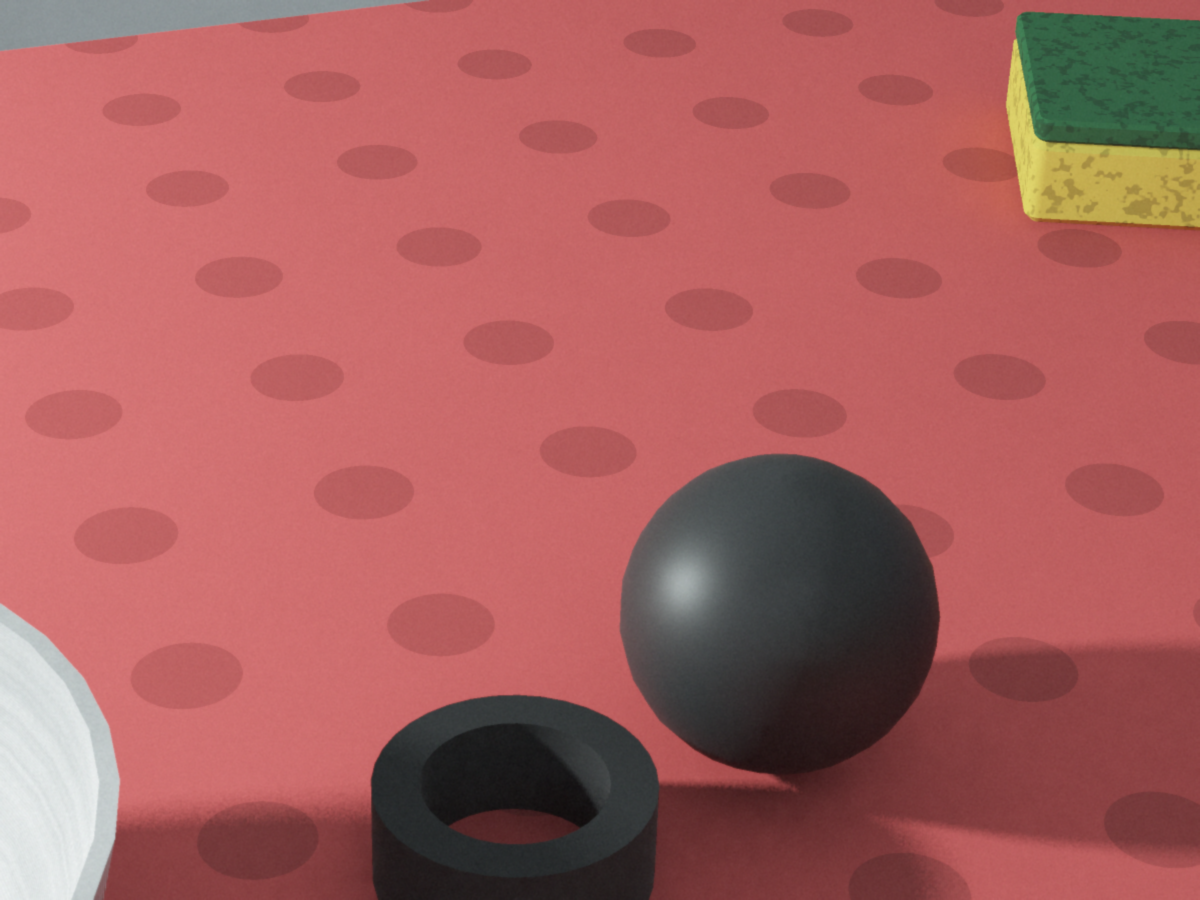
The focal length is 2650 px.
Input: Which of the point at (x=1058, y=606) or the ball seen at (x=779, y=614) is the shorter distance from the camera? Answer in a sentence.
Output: The ball seen at (x=779, y=614) is the nearer one.
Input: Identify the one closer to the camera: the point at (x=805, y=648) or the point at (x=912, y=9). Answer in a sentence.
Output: The point at (x=805, y=648) is closer.
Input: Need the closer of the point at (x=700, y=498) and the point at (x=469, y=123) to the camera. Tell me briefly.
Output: The point at (x=700, y=498), by the look of it.
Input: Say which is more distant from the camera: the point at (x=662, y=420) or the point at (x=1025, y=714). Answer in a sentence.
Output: That would be the point at (x=662, y=420).
